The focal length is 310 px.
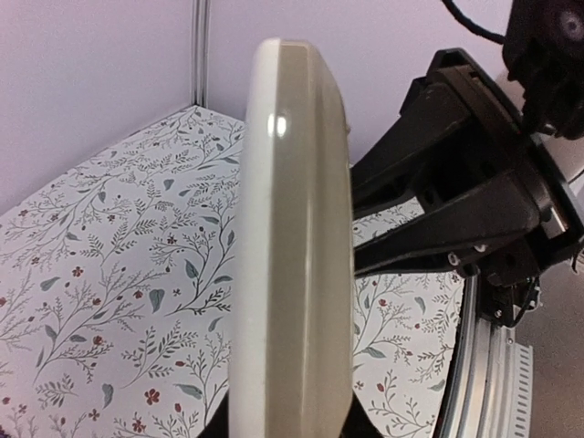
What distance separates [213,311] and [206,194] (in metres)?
0.21

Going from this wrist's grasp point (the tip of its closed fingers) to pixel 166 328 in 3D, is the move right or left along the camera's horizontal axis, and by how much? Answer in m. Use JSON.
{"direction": "left", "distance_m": 0.139}

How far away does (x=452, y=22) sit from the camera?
431 mm

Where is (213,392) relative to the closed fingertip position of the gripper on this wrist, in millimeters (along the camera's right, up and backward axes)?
(-77, -129, -182)

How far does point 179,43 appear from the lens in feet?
2.10

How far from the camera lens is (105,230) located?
0.41 meters

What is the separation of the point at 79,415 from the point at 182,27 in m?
0.77

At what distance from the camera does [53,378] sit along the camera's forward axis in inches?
9.46

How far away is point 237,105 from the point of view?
2.489 ft

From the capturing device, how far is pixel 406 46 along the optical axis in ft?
1.64

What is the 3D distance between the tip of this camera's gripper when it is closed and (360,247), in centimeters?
4.8

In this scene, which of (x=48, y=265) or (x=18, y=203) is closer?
(x=48, y=265)

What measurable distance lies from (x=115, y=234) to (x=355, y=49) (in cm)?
54.3

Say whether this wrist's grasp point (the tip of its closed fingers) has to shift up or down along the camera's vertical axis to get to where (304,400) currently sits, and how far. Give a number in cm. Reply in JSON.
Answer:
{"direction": "up", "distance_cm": 2.3}

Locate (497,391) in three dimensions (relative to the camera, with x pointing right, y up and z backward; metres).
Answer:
(0.269, -0.227, -0.295)

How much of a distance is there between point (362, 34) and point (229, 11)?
0.33 m

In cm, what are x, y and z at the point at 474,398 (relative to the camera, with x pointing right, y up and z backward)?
(22.7, -22.5, -29.0)

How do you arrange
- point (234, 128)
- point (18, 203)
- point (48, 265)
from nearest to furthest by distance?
point (48, 265) → point (18, 203) → point (234, 128)

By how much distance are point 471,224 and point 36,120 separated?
614 millimetres

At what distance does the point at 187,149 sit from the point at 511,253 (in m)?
0.58

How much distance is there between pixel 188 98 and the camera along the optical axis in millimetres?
759

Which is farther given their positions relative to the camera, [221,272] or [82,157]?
[82,157]

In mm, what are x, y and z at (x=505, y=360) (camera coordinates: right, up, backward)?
(300, -202, -328)

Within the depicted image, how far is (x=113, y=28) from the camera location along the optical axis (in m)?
0.46

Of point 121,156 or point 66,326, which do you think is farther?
point 121,156

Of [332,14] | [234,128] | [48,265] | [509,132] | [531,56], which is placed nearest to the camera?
[531,56]

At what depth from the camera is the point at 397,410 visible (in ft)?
0.92
